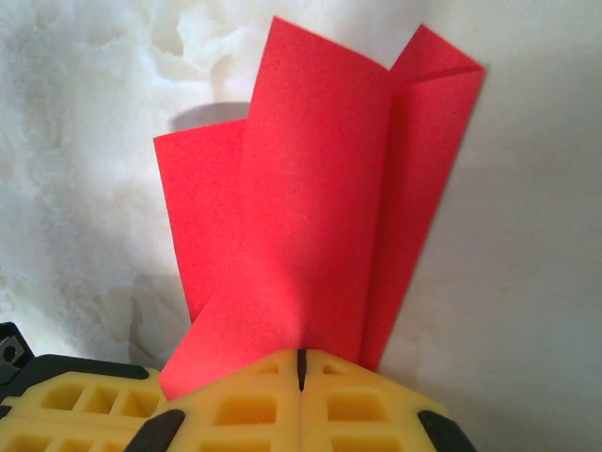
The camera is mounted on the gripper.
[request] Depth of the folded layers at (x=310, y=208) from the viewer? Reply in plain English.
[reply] The folded layers at (x=310, y=208) appear at a camera distance of 8.0 cm.
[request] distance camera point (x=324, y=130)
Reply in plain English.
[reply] The camera depth at point (x=324, y=130) is 7.4 cm.
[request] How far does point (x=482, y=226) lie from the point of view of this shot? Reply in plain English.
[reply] The camera depth at point (x=482, y=226) is 6.4 cm.
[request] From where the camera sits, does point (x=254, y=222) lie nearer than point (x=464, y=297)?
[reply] no
